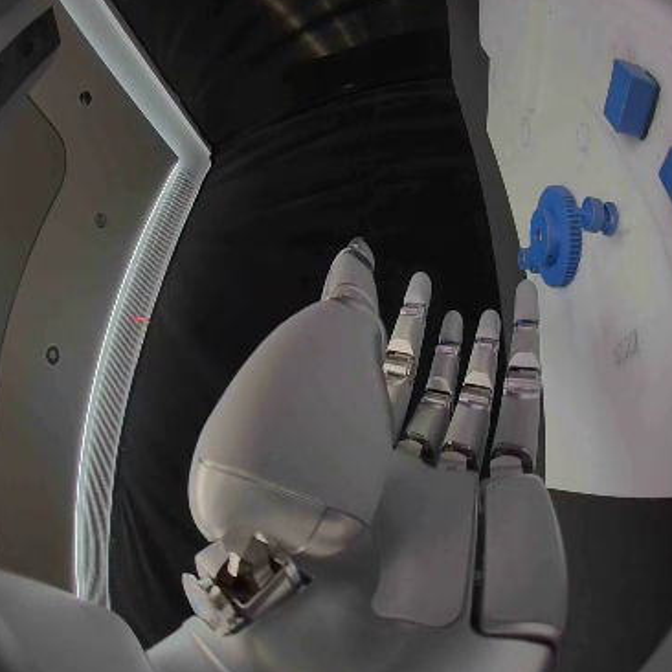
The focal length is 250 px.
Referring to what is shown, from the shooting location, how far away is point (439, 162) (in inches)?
26.14

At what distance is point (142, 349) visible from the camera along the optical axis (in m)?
1.065

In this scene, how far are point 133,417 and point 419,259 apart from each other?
1.379m

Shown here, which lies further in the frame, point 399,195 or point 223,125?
point 223,125

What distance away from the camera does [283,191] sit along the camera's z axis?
91.3cm

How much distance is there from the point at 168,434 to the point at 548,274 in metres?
1.144

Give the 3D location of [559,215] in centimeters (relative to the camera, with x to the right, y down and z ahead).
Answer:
(12.5, -5.0, 9.4)

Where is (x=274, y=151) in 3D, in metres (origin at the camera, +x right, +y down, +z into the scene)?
(-0.311, -0.715, 1.033)

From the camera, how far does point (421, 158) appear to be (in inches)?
27.30

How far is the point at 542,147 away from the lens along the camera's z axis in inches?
4.46

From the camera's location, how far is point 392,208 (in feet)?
2.263

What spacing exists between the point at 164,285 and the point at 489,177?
142.7 centimetres

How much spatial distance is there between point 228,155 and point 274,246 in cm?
84.7

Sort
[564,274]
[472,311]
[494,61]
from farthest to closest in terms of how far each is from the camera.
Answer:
[472,311], [494,61], [564,274]

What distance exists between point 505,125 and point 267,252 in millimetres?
811

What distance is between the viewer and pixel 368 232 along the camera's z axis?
704 millimetres

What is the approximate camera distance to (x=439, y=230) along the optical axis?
0.615 metres

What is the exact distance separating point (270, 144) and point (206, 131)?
1.877 ft

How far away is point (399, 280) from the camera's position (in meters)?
0.628

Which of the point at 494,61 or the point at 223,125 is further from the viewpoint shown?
the point at 223,125

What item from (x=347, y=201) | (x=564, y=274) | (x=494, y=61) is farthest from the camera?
(x=347, y=201)

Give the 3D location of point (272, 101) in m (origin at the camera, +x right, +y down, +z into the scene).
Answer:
(-0.352, -0.987, 1.030)

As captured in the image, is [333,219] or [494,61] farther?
[333,219]
